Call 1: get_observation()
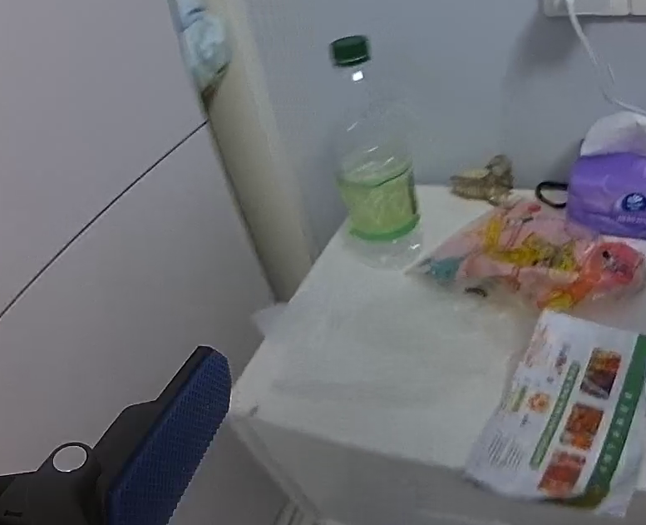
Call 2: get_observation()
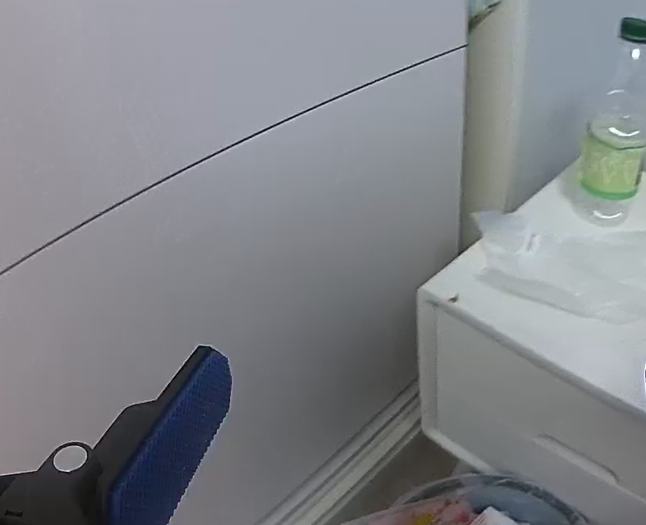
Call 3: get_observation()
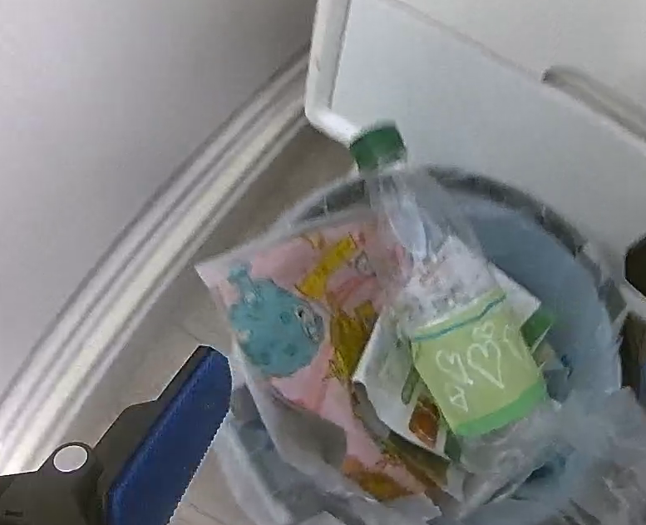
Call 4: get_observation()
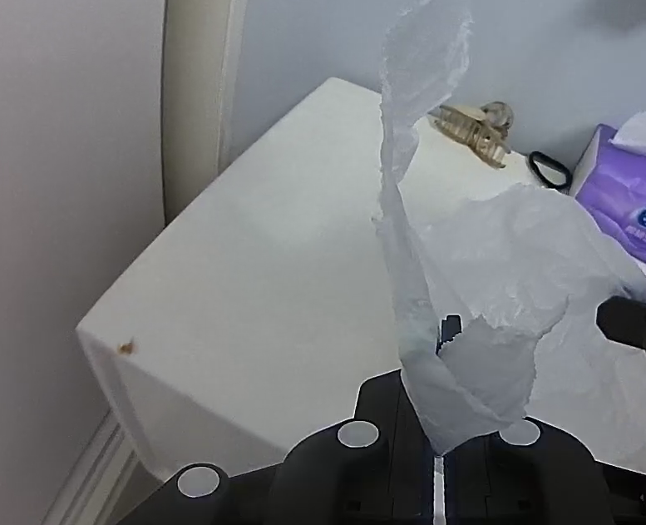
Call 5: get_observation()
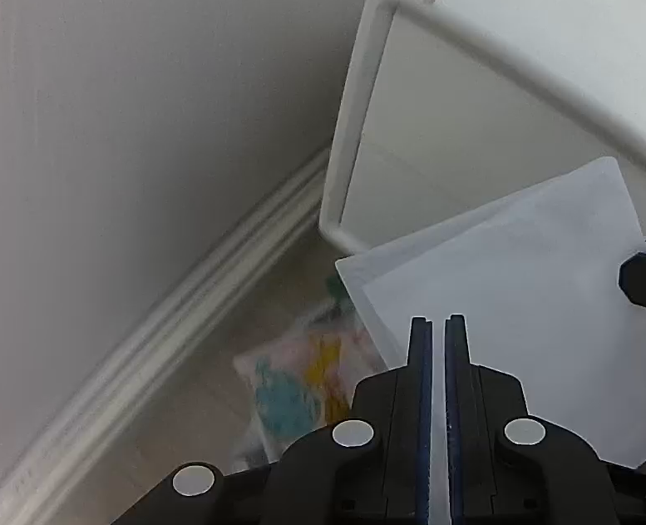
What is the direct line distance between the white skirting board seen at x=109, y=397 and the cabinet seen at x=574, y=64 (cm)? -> 54.5
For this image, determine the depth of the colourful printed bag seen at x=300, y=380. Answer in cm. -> 34.8
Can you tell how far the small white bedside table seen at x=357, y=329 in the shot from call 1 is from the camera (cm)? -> 44.2
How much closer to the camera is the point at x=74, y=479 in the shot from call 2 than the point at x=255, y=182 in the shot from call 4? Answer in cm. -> 28.1
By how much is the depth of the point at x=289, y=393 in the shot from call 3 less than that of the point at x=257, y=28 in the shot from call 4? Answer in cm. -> 24.5
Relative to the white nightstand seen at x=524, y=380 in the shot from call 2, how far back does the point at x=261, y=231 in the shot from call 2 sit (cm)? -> 7.2
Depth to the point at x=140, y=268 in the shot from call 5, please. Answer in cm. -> 51.9
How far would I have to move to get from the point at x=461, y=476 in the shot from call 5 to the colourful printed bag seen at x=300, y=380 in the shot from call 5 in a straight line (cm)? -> 28.8
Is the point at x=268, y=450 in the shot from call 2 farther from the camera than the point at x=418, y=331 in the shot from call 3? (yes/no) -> yes
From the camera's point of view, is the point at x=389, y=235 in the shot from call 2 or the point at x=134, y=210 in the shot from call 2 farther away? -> point at x=389, y=235 in the shot from call 2
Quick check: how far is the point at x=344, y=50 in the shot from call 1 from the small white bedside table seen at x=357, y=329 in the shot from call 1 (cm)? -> 23.1
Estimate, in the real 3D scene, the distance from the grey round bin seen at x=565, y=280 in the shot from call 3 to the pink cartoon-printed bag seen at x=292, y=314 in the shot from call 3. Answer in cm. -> 18.6
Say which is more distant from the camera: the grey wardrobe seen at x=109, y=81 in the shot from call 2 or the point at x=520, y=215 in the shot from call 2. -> point at x=520, y=215 in the shot from call 2
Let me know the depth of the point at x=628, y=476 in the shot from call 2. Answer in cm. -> 37.1
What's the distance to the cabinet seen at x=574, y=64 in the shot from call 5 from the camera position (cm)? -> 23.5
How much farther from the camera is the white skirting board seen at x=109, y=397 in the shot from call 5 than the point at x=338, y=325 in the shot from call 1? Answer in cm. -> 8.4
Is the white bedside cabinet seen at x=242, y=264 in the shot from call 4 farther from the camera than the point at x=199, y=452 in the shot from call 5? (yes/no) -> no
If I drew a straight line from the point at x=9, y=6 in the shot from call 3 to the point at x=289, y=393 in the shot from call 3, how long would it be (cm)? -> 25.2
